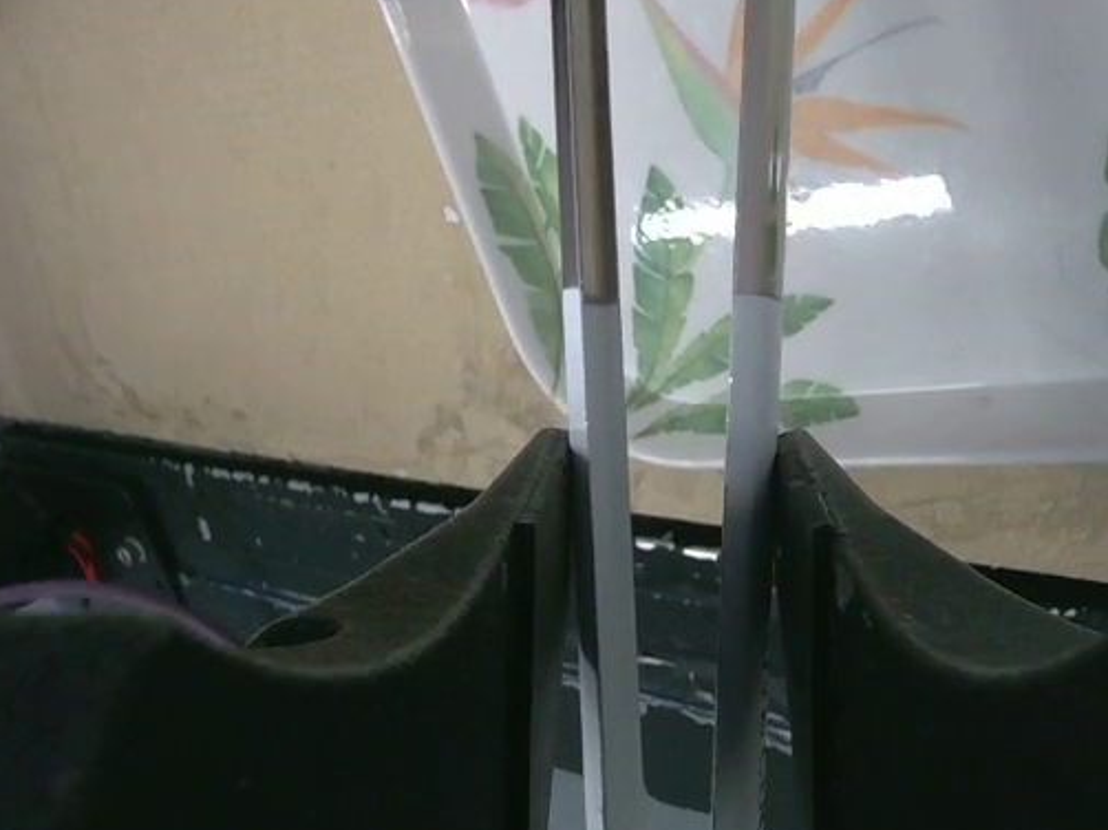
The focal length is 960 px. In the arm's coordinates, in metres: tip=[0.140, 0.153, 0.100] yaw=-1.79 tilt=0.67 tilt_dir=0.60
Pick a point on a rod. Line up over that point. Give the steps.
Rod: pixel (601, 714)
Spot straight below the gripper: (871, 270)
Error right in the picture ≈ 0.009 m (measured parallel to the ground, though from here the point appears left of the landing spot)
Error up in the picture ≈ -0.022 m
Picture right, in the arm's axes = (cos(yaw), sin(yaw)) = (cos(-1.79), sin(-1.79)) = (-0.217, -0.976)
Picture up, in the arm's axes = (-sin(yaw), cos(yaw)) = (0.976, -0.217)
Move = error right · picture right + error up · picture up = 0.009 · (-0.217, -0.976) + (-0.022) · (0.976, -0.217) = (-0.023, -0.004) m
Goal = tip + move = (0.140, 0.153) + (-0.023, -0.004) = (0.117, 0.149) m
Distance to move = √((-0.023)² + (-0.004)²) = 0.023 m
Already lined up (within 0.02 m)? 0.023 ≥ 0.02, so no
